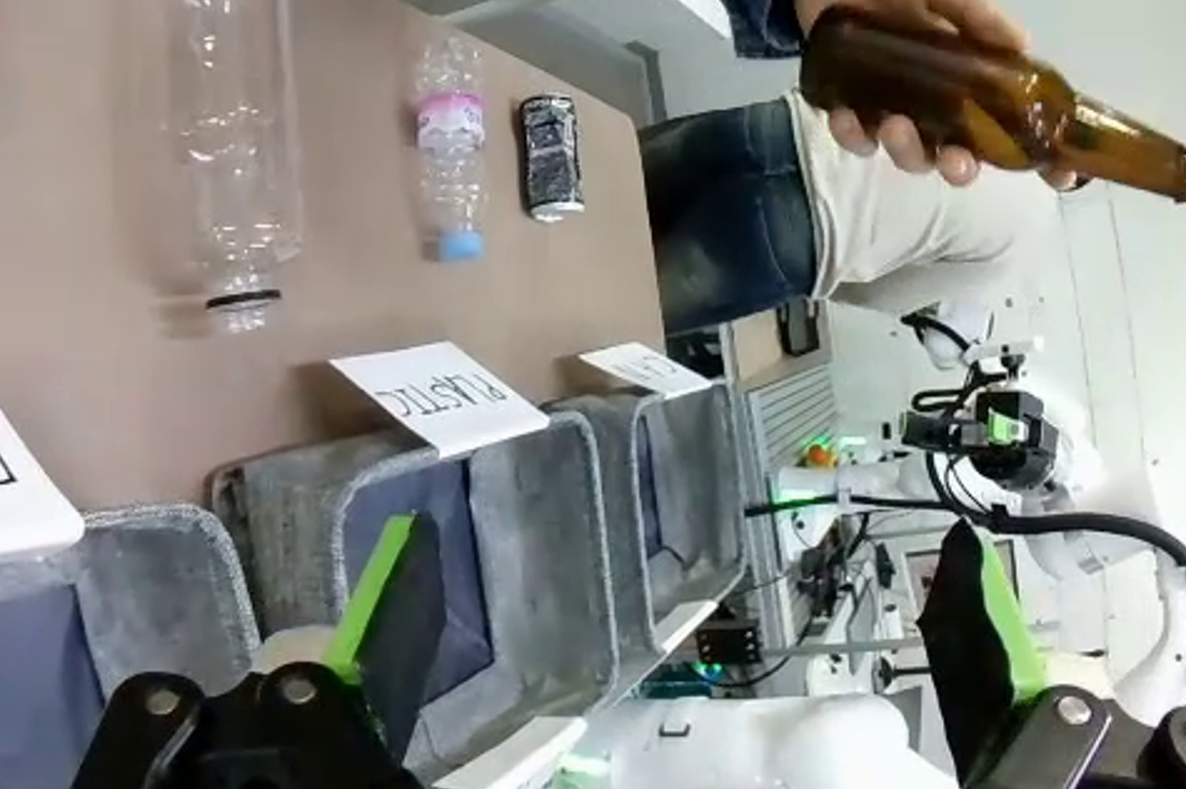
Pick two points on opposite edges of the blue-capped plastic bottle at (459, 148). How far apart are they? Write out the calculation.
True size ≈ 4.7 cm
Edges: (420, 148), (483, 148)
Size in the image = 483 − 420 = 63 px
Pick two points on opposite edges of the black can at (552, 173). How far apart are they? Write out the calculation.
True size ≈ 11.6 cm
Edges: (548, 95), (555, 220)
Size in the image = √((555 − 548)² + (220 − 95)²) = 125 px
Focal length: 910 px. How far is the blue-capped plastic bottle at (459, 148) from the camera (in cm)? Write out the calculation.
Depth = focal length × true size / size in the image = 910 × 4.7 / 63 = 67.9 cm
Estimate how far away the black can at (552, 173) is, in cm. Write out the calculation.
Depth = focal length × true size / size in the image = 910 × 11.6 / 125 = 84.4 cm
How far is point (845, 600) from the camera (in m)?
2.155
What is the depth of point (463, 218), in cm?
68.3
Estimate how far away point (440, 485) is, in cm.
64.8
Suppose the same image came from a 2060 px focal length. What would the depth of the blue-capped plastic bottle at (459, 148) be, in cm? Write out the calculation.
Depth = focal length × true size / size in the image = 2060 × 4.7 / 63 = 153.7 cm
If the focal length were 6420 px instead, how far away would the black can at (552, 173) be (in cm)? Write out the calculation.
Depth = focal length × true size / size in the image = 6420 × 11.6 / 125 = 595.8 cm
